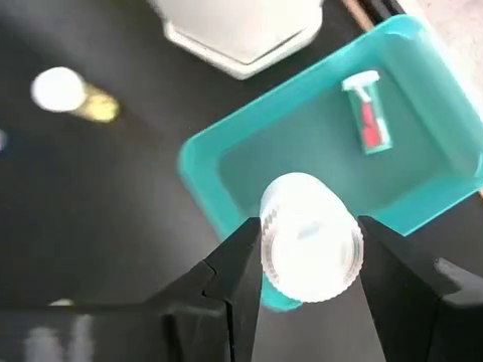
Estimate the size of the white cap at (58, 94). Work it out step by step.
True span ≈ 2.8 cm
Edges: (58, 67), (58, 112)
Apparent span = 112 − 67 = 45 px
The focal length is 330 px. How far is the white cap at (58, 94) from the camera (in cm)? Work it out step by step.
Depth = focal length × true span ÷ apparent span = 330 × 2.8 ÷ 45 = 20.5 cm
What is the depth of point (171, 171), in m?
0.266
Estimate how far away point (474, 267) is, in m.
0.275
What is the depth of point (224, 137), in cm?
23.7
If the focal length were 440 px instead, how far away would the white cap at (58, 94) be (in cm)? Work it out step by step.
Depth = focal length × true span ÷ apparent span = 440 × 2.8 ÷ 45 = 27.4 cm
